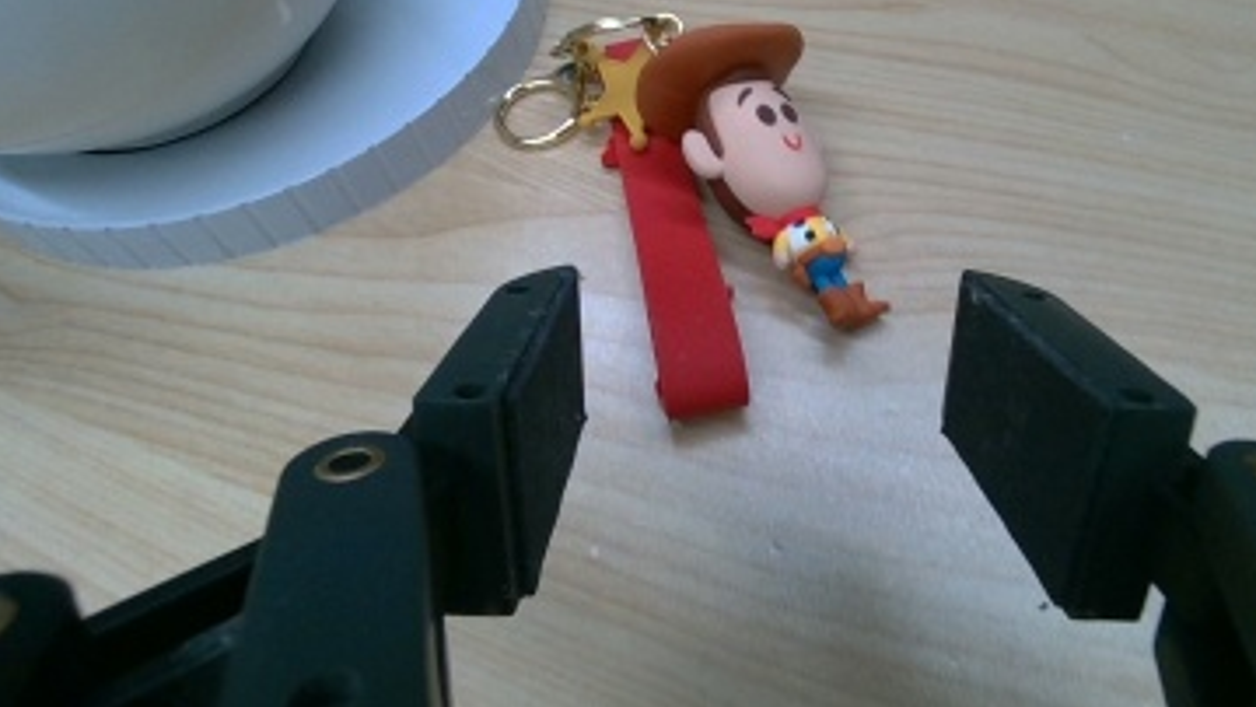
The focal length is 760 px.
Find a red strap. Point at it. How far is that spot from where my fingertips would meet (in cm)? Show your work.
Where the fingertips would meet: pixel (765, 345), depth ≈ 11.2 cm
Red strap: pixel (687, 292), depth ≈ 15.4 cm
Forward = object depth - fingertip depth = 15.4 - 11.2 = 4.2 cm
Right of the fingertips ≈ -1.2 cm
Down from the fingertips ≈ -0.8 cm
Total distance = √(forward² + right² + down²) = √(4.2² + (-1.2)² + (-0.8)²) = 4.4 cm
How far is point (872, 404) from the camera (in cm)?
15.1
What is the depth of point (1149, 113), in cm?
18.8
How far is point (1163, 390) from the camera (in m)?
0.073
